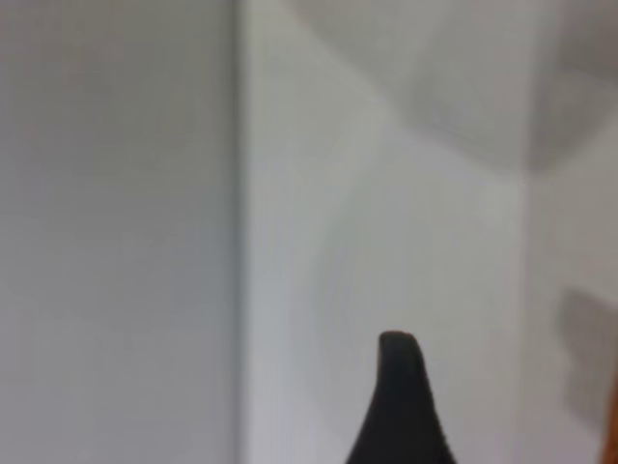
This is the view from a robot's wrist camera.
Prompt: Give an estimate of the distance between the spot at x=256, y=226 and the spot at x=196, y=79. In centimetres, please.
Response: 10.6 centimeters

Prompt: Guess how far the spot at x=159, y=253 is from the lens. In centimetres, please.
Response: 38.1 centimeters

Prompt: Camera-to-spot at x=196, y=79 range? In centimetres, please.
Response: 37.7 centimeters

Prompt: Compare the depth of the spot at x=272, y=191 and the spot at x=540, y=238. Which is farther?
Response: the spot at x=272, y=191

